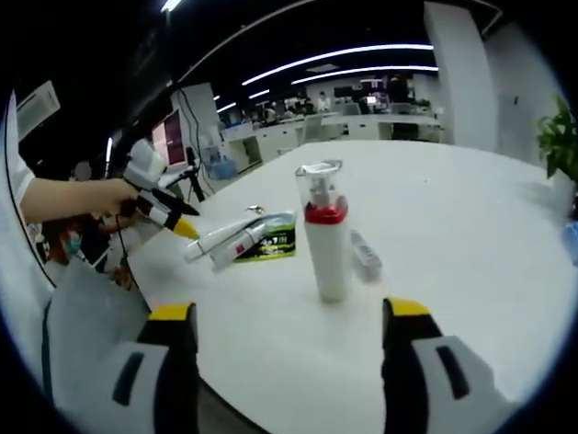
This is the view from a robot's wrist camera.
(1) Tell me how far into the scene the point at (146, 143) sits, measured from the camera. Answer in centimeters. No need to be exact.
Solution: 24cm
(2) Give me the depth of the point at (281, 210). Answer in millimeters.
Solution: 470mm
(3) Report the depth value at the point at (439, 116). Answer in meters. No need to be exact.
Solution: 2.97m
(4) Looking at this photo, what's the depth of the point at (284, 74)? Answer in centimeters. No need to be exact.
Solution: 460cm
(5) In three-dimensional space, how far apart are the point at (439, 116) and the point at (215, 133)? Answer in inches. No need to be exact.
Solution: 202in
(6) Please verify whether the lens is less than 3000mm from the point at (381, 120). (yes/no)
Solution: yes
